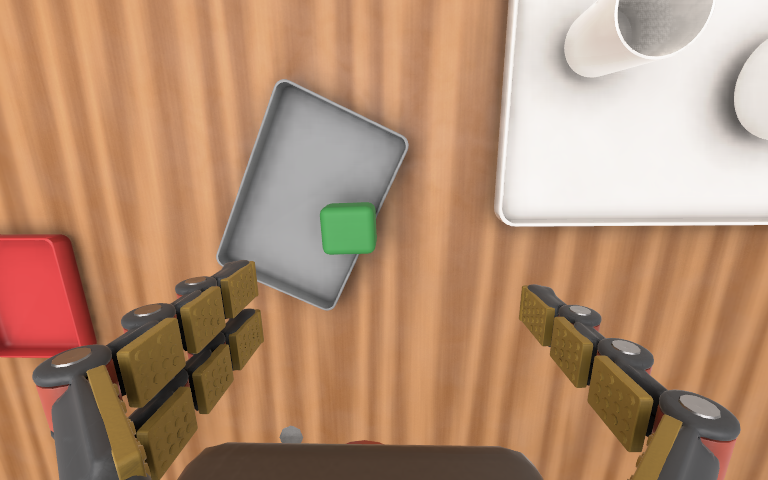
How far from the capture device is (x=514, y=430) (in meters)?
0.463

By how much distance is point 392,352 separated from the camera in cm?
43.8

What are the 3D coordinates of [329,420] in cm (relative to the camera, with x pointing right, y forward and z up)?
(-7.7, 46.8, -25.6)

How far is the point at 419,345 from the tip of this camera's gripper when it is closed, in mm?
292

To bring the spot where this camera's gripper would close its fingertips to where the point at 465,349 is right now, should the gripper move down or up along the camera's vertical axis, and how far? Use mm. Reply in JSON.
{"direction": "down", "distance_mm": 113}

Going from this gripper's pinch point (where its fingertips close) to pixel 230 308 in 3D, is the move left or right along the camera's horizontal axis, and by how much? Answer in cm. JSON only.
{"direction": "left", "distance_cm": 6.8}

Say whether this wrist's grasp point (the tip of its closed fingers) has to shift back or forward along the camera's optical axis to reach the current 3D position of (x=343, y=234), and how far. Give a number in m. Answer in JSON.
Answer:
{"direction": "forward", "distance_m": 0.163}

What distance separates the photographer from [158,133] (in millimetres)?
376

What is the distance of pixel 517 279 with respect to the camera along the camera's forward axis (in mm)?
407

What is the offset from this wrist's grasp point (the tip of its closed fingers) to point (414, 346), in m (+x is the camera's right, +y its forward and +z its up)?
(0.038, 0.269, -0.109)

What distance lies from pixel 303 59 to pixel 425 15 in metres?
0.135

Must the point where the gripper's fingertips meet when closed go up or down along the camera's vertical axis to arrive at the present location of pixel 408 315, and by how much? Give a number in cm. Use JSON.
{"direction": "down", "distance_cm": 6.6}

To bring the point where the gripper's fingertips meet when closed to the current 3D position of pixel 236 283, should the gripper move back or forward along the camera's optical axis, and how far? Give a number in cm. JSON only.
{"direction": "back", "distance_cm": 2.2}

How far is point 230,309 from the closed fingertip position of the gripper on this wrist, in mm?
72

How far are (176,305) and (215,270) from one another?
0.332 m

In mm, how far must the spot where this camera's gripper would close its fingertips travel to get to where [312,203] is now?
249

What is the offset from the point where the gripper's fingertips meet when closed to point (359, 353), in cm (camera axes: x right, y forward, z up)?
(-3.5, 27.4, -12.0)

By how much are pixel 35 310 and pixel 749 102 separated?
0.843 meters

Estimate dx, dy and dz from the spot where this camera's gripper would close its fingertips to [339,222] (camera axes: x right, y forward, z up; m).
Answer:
(-0.046, 0.160, 0.048)

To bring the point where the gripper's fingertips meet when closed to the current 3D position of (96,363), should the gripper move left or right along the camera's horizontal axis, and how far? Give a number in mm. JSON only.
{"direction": "left", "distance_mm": 74}
